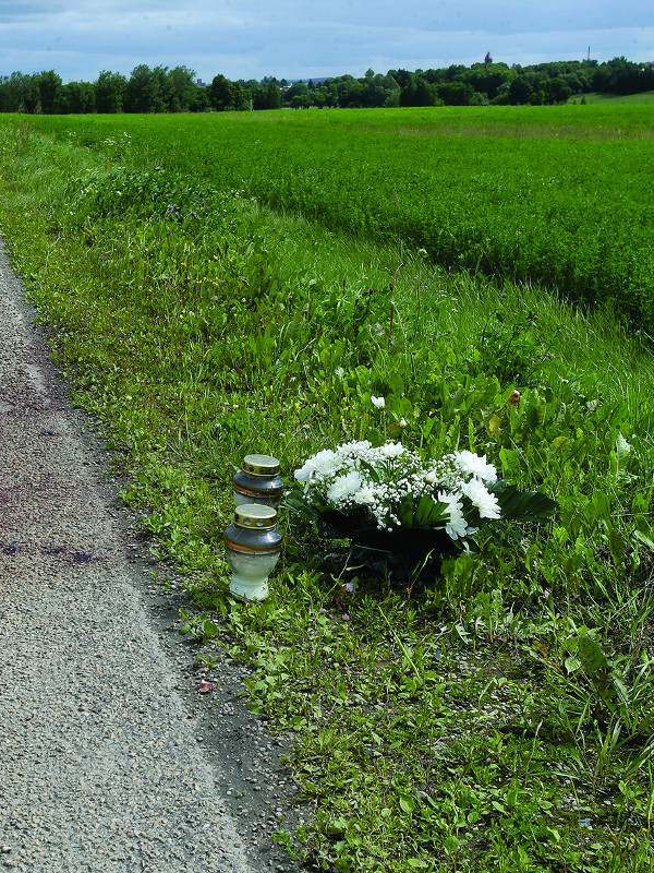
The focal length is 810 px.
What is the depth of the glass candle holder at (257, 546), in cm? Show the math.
Edge pixels: (261, 504), (238, 596)
Actual size ≈ 32.9 cm
Size in pixels = √((261 - 238)² + (596 - 504)²) = 95 px
Depth = focal length · actual size / size in pixels = 810 · 32.9 / 95 = 280.5 cm
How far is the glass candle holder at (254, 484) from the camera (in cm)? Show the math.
Edge pixels: (258, 454), (258, 503)
Actual size ≈ 18.6 cm
Size in pixels = 503 - 454 = 49 px
Depth = focal length · actual size / size in pixels = 810 · 18.6 / 49 = 307.5 cm
